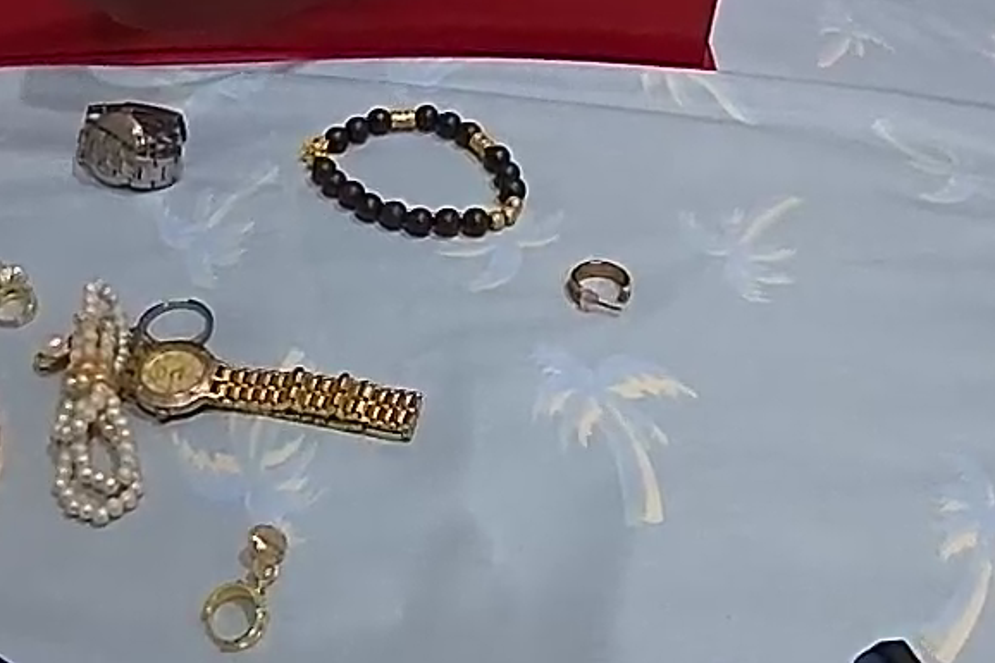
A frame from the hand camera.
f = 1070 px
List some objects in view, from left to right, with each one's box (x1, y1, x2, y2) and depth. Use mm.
- pearl bracelet: [34, 282, 143, 527], 249 mm
- silver wristwatch: [77, 102, 186, 193], 324 mm
- gold wristwatch: [122, 300, 422, 441], 269 mm
- gold earring: [200, 525, 287, 653], 239 mm
- gold ring: [565, 260, 633, 313], 300 mm

